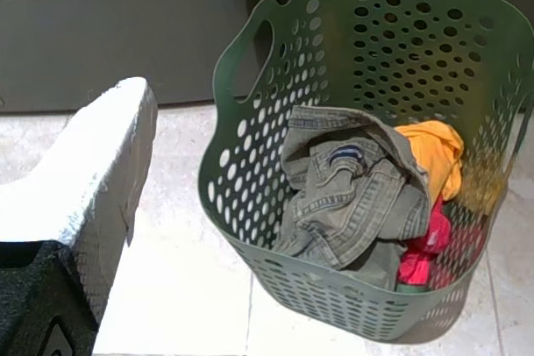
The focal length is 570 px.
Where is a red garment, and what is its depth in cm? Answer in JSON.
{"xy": [425, 246], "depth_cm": 73.9}
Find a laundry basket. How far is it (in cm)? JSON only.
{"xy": [406, 49], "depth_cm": 78.3}
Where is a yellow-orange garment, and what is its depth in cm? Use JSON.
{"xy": [433, 137], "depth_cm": 79.9}
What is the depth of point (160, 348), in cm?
75.5
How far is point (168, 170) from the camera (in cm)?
90.9
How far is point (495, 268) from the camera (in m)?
0.802
